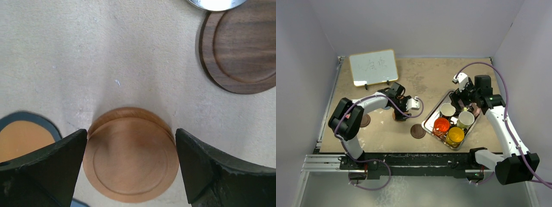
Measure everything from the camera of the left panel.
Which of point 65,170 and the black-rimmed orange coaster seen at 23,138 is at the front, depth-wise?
Point 65,170
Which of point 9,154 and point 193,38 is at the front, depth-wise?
Point 193,38
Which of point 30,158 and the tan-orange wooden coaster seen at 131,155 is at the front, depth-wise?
Point 30,158
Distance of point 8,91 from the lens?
15.6cm
